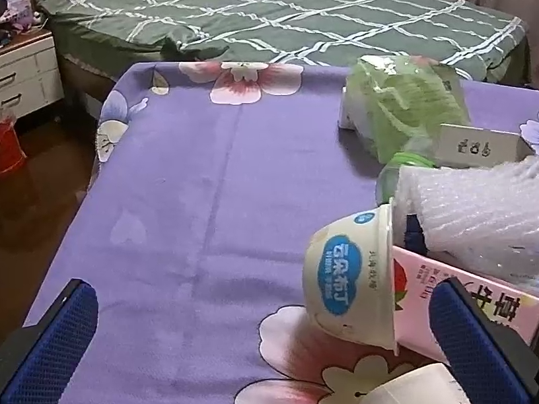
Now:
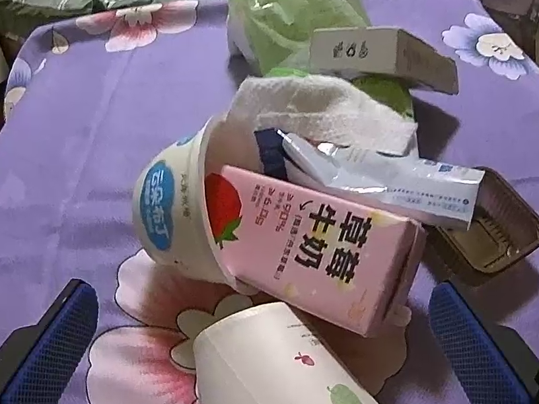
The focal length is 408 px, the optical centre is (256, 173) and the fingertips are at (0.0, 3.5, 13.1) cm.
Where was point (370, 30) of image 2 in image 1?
[493, 133]
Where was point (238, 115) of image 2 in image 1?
[400, 200]
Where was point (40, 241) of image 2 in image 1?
[170, 289]
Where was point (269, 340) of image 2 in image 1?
[441, 394]
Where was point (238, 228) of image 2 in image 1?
[403, 300]
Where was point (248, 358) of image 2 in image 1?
out of view
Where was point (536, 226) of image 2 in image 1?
out of view
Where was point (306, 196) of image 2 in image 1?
[467, 278]
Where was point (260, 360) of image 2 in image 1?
out of view
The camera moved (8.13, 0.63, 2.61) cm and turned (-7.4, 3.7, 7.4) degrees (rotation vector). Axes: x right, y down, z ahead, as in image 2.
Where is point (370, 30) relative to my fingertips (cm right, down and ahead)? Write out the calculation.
In image 1: (493, 133)
Lens distortion: too large to triangulate
Depth ≈ 25.1 cm
Right of the camera ≈ 7.6 cm
Down from the camera ≈ -9.5 cm
From the fingertips = (right, down, depth) − fingertips = (7.6, -9.5, 25.1) − (0.0, 3.5, 13.1) = (7.6, -13.0, 12.0) cm
Would the fingertips close on that exact spot? no
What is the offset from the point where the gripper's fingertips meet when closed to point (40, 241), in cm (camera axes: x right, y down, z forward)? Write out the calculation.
In image 1: (170, 289)
Lens distortion: too large to triangulate
Depth ≈ 25.4 cm
Right of the camera ≈ -15.2 cm
Down from the camera ≈ 4.8 cm
From the fingertips = (right, down, depth) − fingertips = (-15.2, 4.8, 25.4) − (0.0, 3.5, 13.1) = (-15.2, 1.3, 12.3) cm
Would the fingertips close on that exact spot? no
